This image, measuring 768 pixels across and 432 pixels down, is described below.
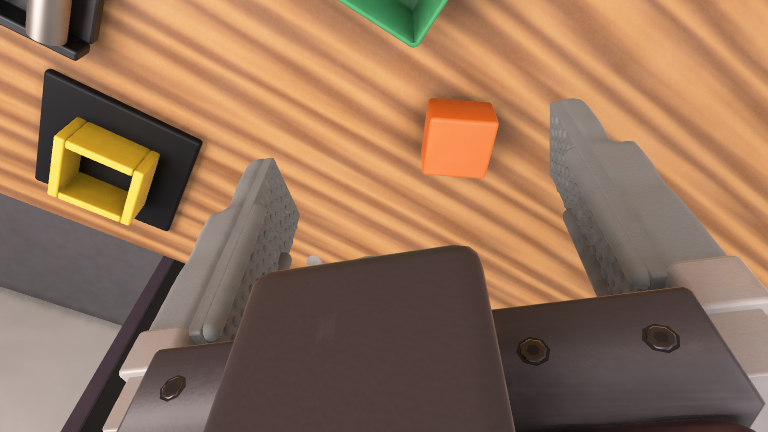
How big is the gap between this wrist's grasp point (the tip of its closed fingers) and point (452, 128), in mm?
168

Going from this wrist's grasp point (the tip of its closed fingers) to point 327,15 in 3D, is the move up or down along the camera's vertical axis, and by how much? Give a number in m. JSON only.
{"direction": "up", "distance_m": 0.119}

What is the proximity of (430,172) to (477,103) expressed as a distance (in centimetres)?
6.3

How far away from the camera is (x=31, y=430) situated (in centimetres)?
147.3

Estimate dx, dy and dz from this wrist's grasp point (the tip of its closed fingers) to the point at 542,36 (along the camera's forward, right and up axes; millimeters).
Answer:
(147, 100, 106)

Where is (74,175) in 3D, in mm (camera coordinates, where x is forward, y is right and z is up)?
(379, -269, 35)

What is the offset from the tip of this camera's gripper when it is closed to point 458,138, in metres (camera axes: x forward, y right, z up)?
(0.162, 0.045, 0.038)

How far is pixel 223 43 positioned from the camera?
1.035 ft

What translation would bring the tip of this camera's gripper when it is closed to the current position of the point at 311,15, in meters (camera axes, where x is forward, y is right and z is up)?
(0.144, -0.060, 0.120)

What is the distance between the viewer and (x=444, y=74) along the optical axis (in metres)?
0.32

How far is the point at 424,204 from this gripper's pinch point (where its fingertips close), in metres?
0.25

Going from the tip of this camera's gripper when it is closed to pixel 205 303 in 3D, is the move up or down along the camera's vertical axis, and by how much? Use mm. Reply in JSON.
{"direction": "down", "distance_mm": 40}

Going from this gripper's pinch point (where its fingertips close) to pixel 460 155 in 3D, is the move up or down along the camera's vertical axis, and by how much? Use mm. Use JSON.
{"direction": "up", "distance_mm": 27}

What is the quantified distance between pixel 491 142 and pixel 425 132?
51 millimetres

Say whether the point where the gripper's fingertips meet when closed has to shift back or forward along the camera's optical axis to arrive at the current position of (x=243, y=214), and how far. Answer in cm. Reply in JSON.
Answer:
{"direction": "back", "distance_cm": 2.5}

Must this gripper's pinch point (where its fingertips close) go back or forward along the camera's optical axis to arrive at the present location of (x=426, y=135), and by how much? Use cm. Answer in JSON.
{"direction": "forward", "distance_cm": 17.0}

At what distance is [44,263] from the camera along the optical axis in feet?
5.25

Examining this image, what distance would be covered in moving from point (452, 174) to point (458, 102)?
55 mm

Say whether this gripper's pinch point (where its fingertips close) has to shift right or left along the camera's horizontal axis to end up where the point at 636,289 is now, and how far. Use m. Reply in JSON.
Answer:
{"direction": "right", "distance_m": 0.042}

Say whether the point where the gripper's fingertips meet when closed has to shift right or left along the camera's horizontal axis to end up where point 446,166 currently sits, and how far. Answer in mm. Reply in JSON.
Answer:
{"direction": "right", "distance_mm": 38}
